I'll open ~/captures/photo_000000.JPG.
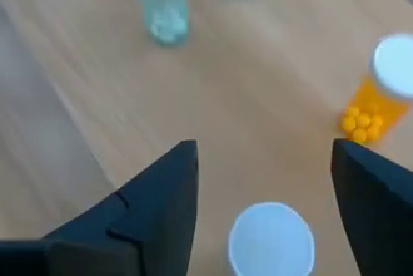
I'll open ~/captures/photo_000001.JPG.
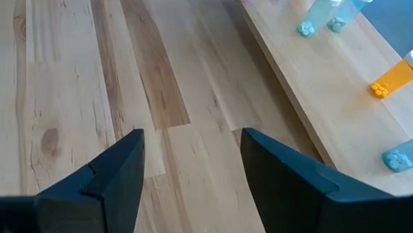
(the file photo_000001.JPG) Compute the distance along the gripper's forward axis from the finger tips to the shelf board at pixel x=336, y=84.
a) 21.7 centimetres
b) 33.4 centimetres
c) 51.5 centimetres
a
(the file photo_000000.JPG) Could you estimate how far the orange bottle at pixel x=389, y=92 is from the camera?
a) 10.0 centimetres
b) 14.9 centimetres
b
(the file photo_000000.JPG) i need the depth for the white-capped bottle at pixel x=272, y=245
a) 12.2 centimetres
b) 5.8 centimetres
a
